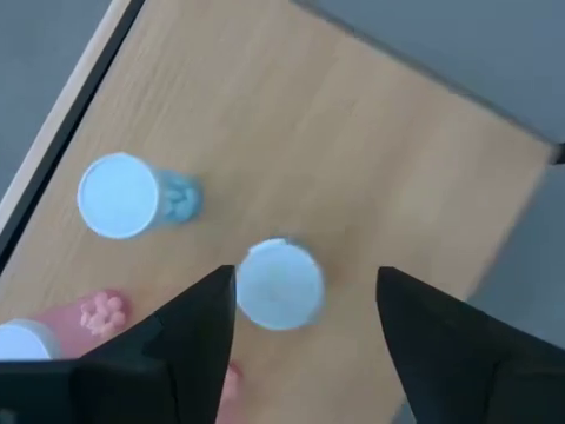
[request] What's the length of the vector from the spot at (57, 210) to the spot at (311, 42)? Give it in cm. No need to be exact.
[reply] 14
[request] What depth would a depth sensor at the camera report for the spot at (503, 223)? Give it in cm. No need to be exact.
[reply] 17
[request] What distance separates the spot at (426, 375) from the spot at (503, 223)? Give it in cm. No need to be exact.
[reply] 12
